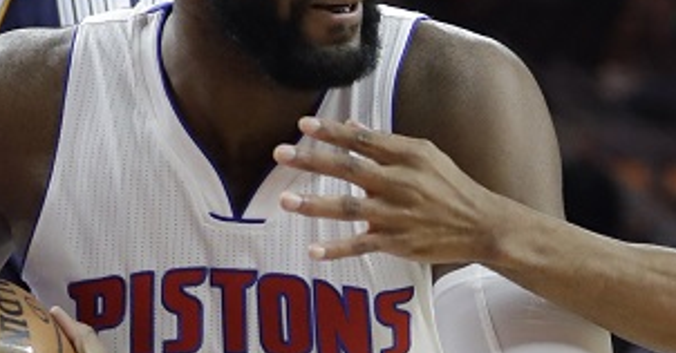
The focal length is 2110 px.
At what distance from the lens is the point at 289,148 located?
2732 mm

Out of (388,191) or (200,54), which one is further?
(200,54)

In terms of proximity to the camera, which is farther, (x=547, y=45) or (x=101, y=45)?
(x=547, y=45)

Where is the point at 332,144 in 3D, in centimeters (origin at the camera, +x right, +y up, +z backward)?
(-1, 4, -272)

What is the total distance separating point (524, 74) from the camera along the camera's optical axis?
3140 mm

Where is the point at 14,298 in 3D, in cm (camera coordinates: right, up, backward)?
(-44, -16, -284)

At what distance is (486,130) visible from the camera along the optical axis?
3.05 meters

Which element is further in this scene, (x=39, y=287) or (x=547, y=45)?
(x=547, y=45)

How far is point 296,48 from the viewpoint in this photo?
307cm

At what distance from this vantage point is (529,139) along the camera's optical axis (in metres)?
3.06

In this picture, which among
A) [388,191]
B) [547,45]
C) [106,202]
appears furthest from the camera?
[547,45]

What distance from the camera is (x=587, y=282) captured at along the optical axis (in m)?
2.86

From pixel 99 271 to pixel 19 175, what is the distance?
0.66 feet

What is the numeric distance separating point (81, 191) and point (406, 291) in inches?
20.4

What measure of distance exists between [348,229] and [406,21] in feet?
1.13

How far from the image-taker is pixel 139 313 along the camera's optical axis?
315 centimetres

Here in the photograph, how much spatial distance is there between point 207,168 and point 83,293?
27 cm

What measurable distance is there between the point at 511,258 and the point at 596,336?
30cm

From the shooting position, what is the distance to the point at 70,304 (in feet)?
10.5

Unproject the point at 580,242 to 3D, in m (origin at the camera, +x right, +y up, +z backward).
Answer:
(0.33, -0.09, -2.86)

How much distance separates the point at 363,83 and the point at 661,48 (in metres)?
16.1

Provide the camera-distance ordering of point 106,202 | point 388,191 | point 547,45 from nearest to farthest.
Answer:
point 388,191, point 106,202, point 547,45

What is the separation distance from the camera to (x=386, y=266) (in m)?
3.11
